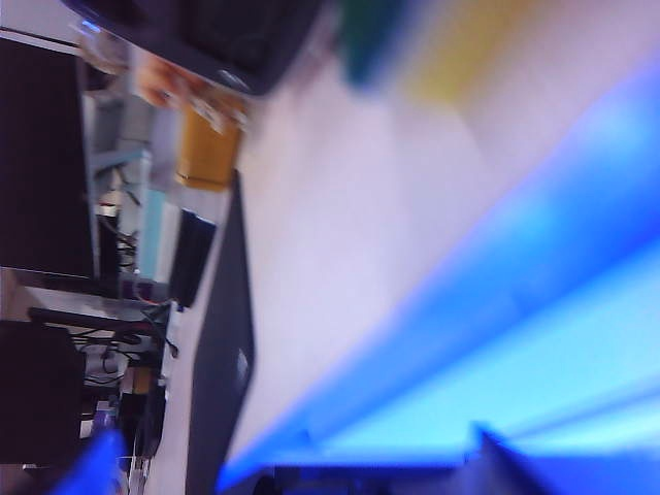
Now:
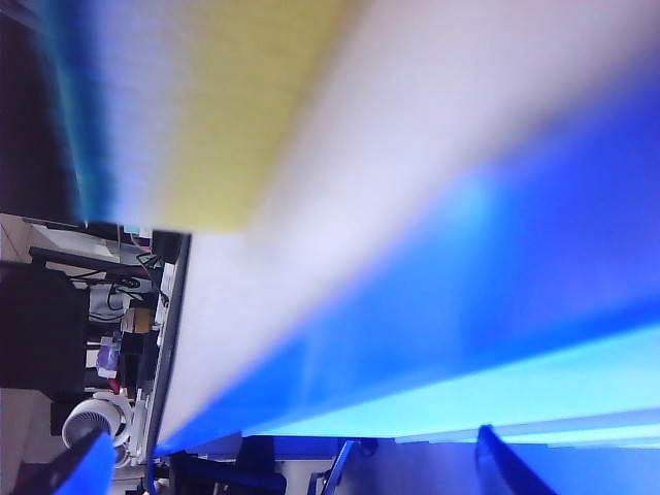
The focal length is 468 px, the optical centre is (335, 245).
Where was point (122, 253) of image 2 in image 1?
[122, 310]
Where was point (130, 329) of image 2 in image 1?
[129, 390]
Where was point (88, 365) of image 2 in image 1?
[81, 435]
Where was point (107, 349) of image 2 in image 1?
[103, 414]
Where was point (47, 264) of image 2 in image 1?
[47, 323]
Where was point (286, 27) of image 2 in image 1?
out of view
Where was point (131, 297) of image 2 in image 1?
[128, 358]
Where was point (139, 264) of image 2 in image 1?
[142, 318]
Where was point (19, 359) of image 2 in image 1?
[11, 430]
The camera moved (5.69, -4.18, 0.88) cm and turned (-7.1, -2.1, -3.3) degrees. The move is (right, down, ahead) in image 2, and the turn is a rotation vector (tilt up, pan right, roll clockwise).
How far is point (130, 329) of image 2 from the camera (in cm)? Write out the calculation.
Match in image 1: (129, 390)
Lens distortion: small
Without the rotation = (129, 390) rotated by (7.1, 2.1, 3.3) degrees = (149, 316)
Parallax in x = 149 - 130 = 19 px
Pixels from centre = 149 - 335 = -186 px
Depth = (focal length * move right - pixels from centre * move ahead) / parallax = (468 * 5.69 - (-186) * 0.88) / 19 = (2662.92 - (-163.68)) / 19 = 2826.6 / 19 = 148.8 cm
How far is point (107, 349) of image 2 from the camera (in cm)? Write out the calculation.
Match in image 1: (103, 414)
Lens distortion: small
Without the rotation = (103, 414) rotated by (7.1, 2.1, 3.3) degrees = (124, 336)
Parallax in x = 124 - 107 = 17 px
Pixels from centre = 124 - 335 = -211 px
Depth = (focal length * move right - pixels from centre * move ahead) / parallax = (468 * 5.69 - (-211) * 0.88) / 17 = (2662.92 - (-185.68)) / 17 = 2848.6 / 17 = 167.6 cm
